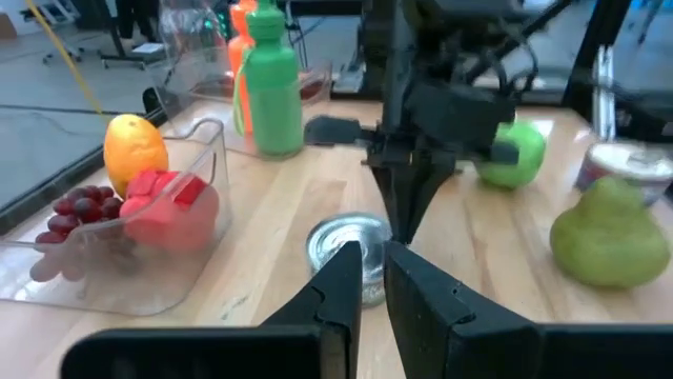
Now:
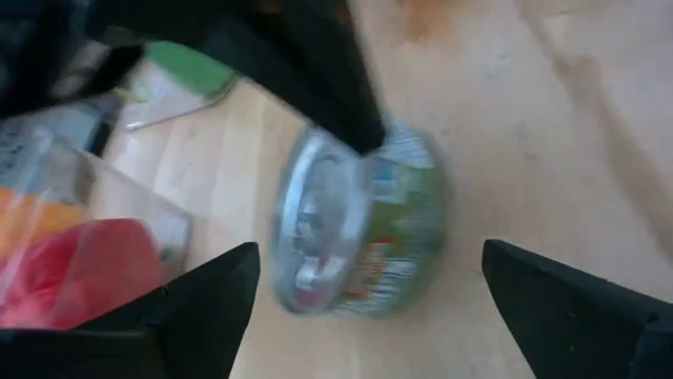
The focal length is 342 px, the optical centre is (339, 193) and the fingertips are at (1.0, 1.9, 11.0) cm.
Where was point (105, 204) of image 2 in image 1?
[215, 178]
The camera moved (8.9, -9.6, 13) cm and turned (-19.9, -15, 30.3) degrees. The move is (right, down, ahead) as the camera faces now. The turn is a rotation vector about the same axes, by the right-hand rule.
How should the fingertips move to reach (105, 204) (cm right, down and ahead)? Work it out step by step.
Match in image 1: (215, 178)
Lens distortion: small
Without the rotation = (215, 178) rotated by (19.9, 15, -30.3) degrees = (281, 105)
Shift in x = 281 − 105 = 176 px
Pixels from centre = 281 − 339 = -58 px
Depth = (focal length × move right − pixels from centre × move ahead) ÷ shift = (342 × 8.9 − (-58) × 13) ÷ 176 = (3043.8 − (-754)) ÷ 176 = 3797.8 ÷ 176 = 21.6 cm
Right of the camera ≈ -15.0 cm
Down from the camera ≈ 0.7 cm
Offset = (right, down, depth) − fingertips = (-15.0, 0.7, 21.6) − (1.0, 1.9, 11.0) = (-16.0, -1.2, 10.6) cm
Between the fingers? no
